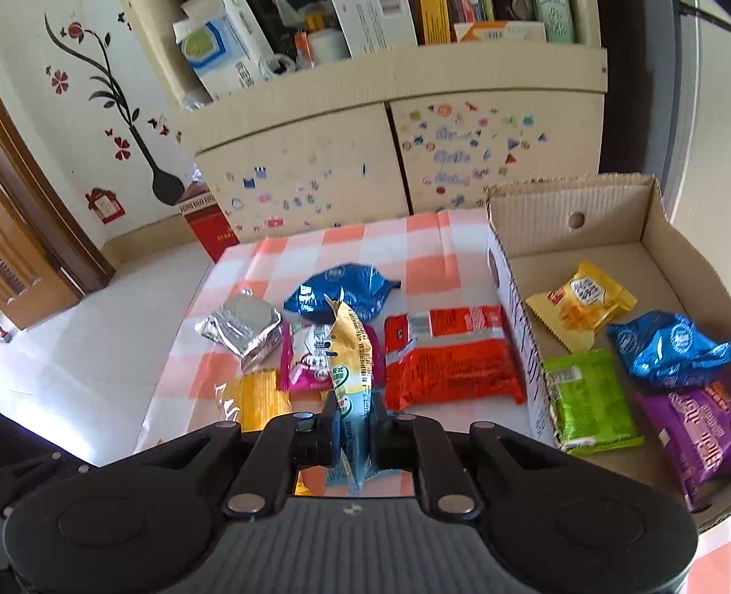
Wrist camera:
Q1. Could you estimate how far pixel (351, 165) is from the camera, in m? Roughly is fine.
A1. Approximately 0.41 meters.

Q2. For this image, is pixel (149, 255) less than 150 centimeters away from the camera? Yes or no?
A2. Yes.

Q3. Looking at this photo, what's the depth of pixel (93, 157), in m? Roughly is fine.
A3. Approximately 0.88 meters.

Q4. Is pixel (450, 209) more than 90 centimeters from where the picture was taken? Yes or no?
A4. No.

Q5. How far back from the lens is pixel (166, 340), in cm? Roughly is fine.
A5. Approximately 83 centimeters.

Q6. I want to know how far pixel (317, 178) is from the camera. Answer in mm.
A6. Approximately 429 millimeters.

